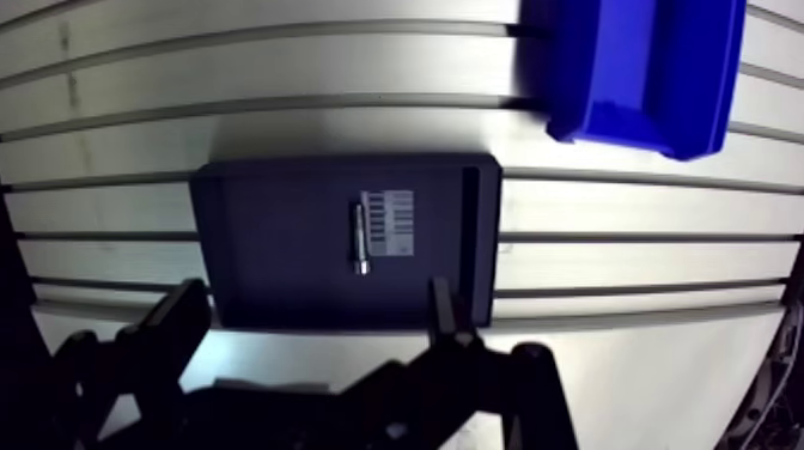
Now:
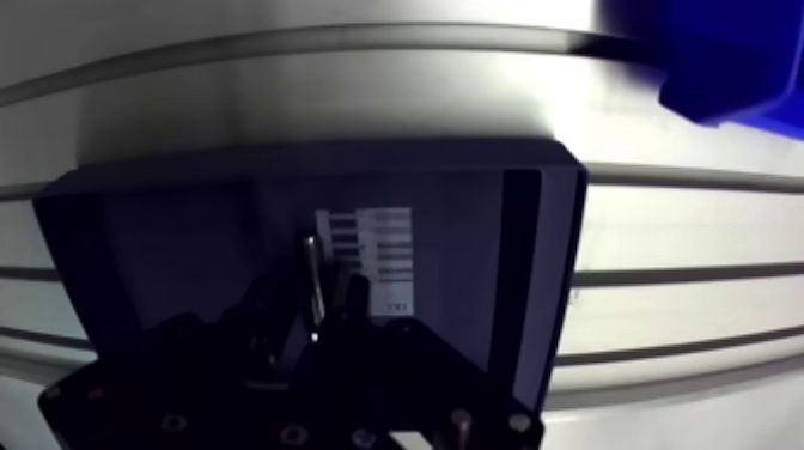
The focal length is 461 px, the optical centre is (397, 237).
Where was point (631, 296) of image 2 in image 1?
[546, 249]
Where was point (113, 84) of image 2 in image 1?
[242, 113]
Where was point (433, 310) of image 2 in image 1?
[425, 253]
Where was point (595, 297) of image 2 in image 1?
[519, 249]
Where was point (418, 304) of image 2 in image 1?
[416, 248]
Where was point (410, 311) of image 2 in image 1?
[411, 253]
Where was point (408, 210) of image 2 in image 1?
[412, 191]
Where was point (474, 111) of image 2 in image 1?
[447, 139]
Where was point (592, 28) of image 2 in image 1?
[510, 93]
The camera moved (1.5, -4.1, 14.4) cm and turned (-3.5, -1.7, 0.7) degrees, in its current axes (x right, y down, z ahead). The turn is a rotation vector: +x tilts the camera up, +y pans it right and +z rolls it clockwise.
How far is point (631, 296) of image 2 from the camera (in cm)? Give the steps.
In image 1: (546, 249)
Lens distortion: too large to triangulate
Depth ≈ 19.6 cm
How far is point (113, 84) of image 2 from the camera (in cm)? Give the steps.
In image 1: (242, 113)
Lens distortion: too large to triangulate
Depth ≈ 15.1 cm
